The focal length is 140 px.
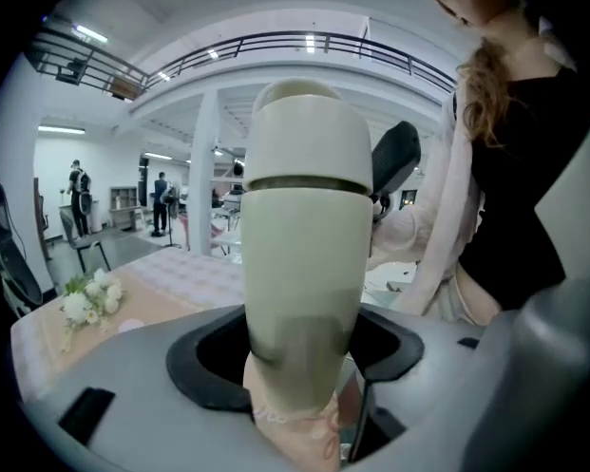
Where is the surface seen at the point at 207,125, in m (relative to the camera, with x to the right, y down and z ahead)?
(-1.093, -1.364, 1.353)

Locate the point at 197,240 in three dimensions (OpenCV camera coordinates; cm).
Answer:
(-131.0, 6.7, 171.2)

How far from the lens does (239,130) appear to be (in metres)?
2.71

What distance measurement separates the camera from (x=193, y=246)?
174.0 cm

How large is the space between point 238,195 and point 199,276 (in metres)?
1.58

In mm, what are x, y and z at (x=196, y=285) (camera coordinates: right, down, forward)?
(-288, 145, 360)

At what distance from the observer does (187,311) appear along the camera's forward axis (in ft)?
0.87

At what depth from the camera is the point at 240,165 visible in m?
2.16

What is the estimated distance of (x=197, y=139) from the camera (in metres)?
1.39

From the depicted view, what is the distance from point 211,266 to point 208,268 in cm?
1.6

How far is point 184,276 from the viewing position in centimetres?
38.4

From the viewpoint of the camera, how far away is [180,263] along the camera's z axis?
0.45 m

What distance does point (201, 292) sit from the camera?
34.1 cm

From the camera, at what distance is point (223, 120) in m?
2.16
